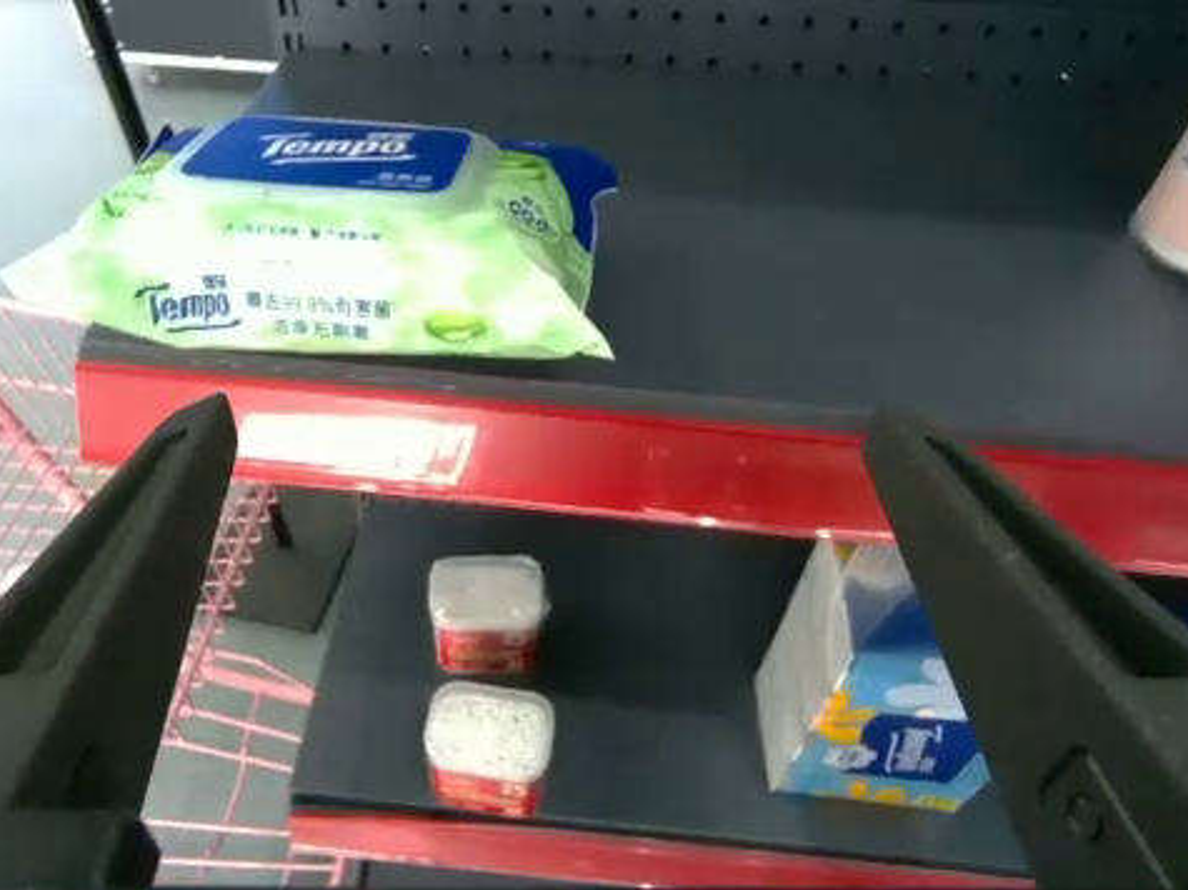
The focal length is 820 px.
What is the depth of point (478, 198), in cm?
27.5
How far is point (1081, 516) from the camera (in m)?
0.29
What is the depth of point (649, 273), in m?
0.37
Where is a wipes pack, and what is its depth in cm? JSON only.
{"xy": [298, 236], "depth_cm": 27.2}
